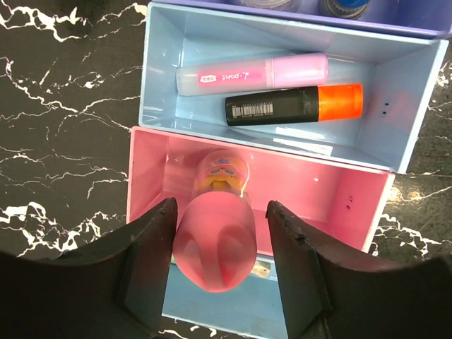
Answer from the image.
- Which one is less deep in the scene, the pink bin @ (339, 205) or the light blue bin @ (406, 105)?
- The light blue bin.
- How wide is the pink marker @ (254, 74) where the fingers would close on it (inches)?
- 0.9 inches.
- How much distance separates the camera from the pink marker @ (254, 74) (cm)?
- 21.0 centimeters.
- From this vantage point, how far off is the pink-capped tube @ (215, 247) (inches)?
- 4.8 inches.
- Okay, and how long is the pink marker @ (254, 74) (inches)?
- 4.6 inches.
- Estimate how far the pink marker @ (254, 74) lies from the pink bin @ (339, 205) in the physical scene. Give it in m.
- 0.129 meters.
